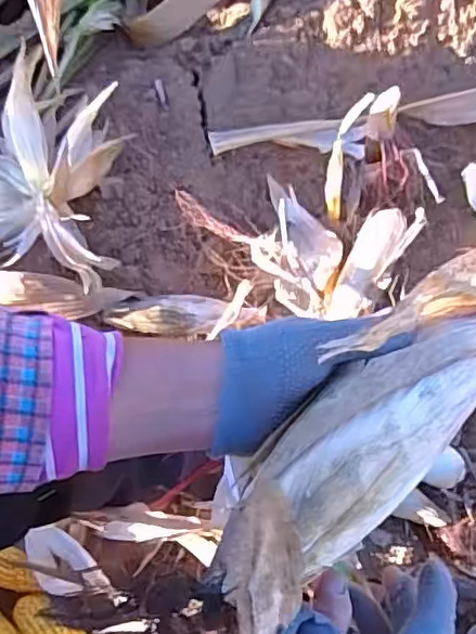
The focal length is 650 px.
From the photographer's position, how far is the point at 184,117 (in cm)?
101.0

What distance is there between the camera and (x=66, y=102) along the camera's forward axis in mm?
965

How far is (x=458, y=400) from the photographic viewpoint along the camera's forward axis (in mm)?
328

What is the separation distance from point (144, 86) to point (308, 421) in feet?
2.657

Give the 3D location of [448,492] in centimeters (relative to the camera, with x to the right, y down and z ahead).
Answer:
(25.2, 21.3, 74.7)

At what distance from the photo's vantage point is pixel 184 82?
1022mm

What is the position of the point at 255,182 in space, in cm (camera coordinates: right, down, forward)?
(2.7, -18.0, 97.0)

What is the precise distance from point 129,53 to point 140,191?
246mm

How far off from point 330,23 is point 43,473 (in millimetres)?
905

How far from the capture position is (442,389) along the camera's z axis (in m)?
0.325

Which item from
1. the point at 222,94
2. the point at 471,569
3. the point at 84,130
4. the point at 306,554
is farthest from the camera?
the point at 222,94

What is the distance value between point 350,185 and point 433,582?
70.3cm

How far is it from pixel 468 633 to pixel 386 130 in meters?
0.633

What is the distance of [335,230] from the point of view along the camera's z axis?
96.7 centimetres

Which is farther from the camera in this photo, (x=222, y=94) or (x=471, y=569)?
(x=222, y=94)

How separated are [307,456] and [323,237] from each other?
2.197 ft

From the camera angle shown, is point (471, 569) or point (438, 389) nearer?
point (438, 389)

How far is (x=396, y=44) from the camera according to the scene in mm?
1046

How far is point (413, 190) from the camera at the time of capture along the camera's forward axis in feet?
3.127

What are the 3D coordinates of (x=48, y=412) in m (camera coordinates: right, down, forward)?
(-0.092, 0.049, 0.318)

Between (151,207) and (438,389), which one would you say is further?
(151,207)

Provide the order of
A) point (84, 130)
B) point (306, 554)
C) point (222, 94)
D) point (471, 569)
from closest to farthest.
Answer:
point (306, 554), point (471, 569), point (84, 130), point (222, 94)

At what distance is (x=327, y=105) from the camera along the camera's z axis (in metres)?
1.008
